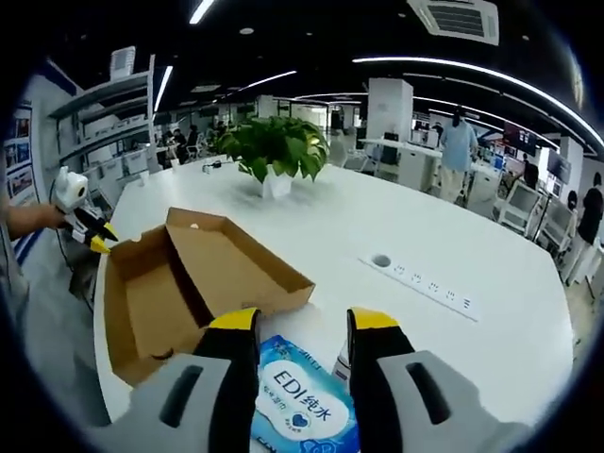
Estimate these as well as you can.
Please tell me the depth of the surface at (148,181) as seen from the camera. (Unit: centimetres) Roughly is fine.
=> 104 cm
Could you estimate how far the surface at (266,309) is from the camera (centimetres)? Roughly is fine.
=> 23 cm
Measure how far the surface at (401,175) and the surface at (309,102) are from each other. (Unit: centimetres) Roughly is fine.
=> 416 cm
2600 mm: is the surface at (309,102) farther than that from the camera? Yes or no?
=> Yes
